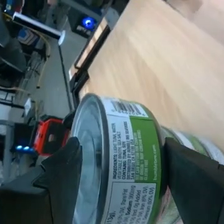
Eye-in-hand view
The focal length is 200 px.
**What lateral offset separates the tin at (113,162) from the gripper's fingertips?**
Left by 0.5 cm

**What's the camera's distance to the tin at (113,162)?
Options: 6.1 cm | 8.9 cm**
8.9 cm

